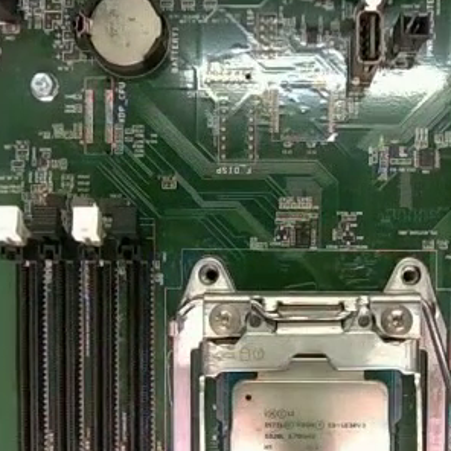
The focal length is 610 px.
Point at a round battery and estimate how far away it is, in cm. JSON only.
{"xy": [122, 31], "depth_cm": 16.1}
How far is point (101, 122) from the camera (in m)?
0.168
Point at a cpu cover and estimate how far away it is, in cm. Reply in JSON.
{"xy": [308, 343], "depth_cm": 16.2}
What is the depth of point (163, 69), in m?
0.168
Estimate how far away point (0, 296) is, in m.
0.167
